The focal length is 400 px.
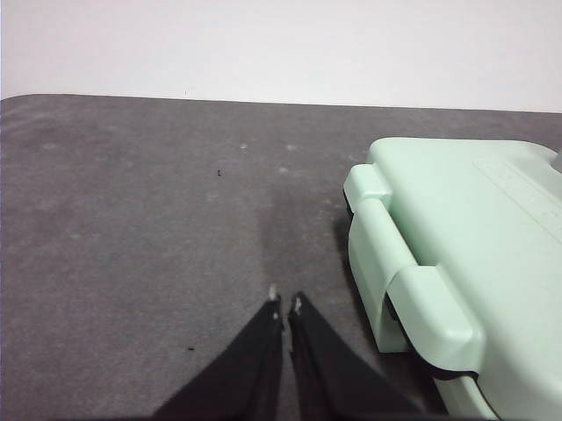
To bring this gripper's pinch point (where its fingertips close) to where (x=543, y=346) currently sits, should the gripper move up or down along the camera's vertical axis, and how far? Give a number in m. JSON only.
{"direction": "down", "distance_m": 0.025}

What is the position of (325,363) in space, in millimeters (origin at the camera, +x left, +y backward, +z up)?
(-8, -80, -31)

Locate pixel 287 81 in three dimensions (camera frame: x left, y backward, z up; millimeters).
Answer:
(0, -681, 222)

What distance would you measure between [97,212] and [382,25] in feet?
1.724

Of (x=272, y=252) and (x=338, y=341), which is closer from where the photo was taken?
(x=338, y=341)

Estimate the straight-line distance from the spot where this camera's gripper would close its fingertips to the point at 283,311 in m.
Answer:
0.167

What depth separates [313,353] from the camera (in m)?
0.085

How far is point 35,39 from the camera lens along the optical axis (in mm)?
601

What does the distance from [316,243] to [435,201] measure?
12.8cm

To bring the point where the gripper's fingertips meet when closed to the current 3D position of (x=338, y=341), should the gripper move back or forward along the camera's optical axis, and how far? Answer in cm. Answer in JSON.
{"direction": "back", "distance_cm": 3.3}

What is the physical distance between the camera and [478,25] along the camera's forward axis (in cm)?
66.4

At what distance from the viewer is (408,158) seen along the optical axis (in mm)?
309

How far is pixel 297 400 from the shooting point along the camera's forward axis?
0.229 metres

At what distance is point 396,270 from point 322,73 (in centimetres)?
53.4

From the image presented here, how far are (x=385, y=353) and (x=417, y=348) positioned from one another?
0.251ft

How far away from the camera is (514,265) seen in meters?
0.203

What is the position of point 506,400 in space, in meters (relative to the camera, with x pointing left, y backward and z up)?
(-0.089, -0.163, -0.078)

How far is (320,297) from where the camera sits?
0.980 ft

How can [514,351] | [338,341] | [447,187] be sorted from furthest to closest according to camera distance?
[447,187]
[514,351]
[338,341]

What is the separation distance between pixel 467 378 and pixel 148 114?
0.559 metres

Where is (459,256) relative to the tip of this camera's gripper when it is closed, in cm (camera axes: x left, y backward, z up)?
(-8.9, -8.6, 0.6)

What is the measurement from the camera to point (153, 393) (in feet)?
0.745

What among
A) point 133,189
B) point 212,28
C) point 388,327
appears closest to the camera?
point 388,327

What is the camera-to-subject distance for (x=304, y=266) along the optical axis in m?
0.328

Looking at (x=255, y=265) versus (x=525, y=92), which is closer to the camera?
(x=255, y=265)

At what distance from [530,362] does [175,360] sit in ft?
0.622
